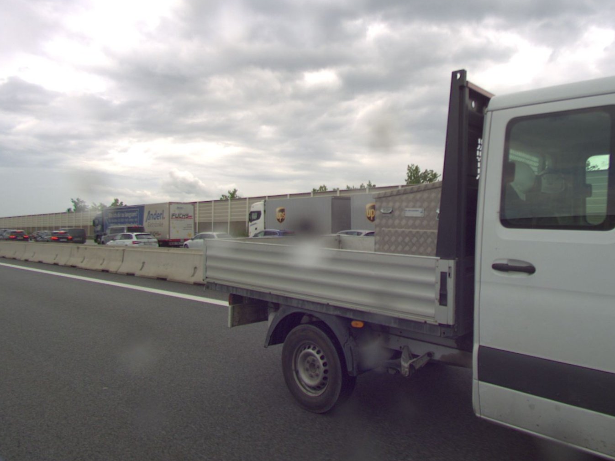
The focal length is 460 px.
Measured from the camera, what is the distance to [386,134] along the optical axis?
307cm

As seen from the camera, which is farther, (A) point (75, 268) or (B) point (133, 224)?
(B) point (133, 224)

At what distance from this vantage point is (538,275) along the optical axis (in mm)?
2478

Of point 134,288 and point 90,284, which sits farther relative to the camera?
point 90,284

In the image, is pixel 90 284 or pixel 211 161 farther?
pixel 90 284

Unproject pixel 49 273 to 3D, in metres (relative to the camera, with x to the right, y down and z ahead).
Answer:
(-9.23, 1.49, 17.12)

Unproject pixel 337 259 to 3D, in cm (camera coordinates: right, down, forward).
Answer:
(23, 21, 348)

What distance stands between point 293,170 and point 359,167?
667 mm

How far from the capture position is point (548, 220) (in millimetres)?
2459

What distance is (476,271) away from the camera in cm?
268

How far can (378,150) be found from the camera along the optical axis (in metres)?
3.32

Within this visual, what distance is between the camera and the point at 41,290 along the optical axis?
478 inches

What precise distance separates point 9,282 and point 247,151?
12.9 m

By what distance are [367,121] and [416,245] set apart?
1.00 metres

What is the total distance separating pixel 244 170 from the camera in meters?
4.68

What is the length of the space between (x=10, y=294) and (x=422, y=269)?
1165cm

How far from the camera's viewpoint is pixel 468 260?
271cm

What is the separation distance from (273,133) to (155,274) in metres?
10.6

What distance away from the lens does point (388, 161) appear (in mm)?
3285

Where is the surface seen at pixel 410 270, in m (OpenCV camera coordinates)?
(0.69, 0.26, 2.99)

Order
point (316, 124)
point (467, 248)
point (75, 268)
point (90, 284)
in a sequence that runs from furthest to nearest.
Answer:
point (75, 268) → point (90, 284) → point (316, 124) → point (467, 248)

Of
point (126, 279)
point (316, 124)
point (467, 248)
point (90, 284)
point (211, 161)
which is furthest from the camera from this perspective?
point (126, 279)

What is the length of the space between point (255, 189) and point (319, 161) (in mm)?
781
